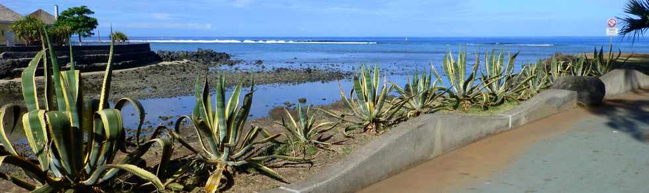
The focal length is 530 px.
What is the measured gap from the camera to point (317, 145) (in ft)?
18.9

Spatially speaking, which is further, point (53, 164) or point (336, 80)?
point (336, 80)

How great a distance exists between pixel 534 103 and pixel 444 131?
262cm

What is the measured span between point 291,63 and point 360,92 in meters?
30.9

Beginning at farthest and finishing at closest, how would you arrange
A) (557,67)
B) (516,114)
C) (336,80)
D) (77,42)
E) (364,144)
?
(77,42)
(336,80)
(557,67)
(516,114)
(364,144)

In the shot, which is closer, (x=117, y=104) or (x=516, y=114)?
(x=117, y=104)

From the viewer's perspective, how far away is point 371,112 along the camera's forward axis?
6293mm

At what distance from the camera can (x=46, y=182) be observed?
3.60m

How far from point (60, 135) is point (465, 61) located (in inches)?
259

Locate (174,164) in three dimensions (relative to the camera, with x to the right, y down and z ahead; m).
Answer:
(-1.36, 0.62, 4.78)

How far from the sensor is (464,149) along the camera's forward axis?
6113 mm

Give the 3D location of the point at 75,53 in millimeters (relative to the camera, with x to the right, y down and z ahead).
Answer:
(-12925, -2249, 27297)

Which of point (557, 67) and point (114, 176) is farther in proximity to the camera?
point (557, 67)

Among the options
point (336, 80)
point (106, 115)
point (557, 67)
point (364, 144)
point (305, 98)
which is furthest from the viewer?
point (336, 80)

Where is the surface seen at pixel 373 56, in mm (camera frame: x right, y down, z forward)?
(4532, -3681, 48375)

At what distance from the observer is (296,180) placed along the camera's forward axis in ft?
14.8

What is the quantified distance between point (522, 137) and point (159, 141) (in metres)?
4.72

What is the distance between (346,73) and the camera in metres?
27.0

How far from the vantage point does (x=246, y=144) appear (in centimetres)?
495

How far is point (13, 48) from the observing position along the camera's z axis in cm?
2581

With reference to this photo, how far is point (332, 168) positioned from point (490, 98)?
469 cm

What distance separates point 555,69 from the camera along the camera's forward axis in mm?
10867

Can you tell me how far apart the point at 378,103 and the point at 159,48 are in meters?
73.0
